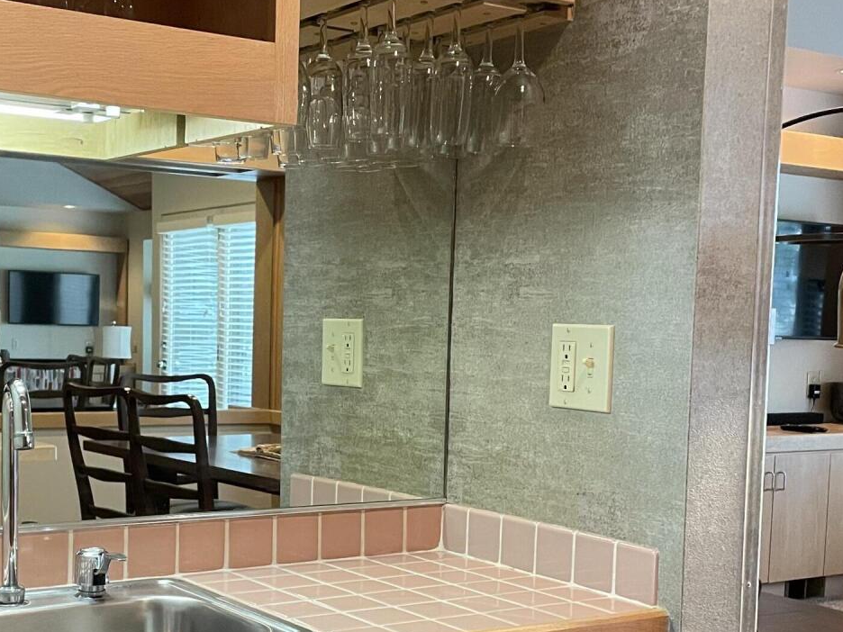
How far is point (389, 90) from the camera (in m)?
1.68
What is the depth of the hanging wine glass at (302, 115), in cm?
190.3
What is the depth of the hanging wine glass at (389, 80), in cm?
170.8
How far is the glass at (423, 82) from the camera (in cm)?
181.7
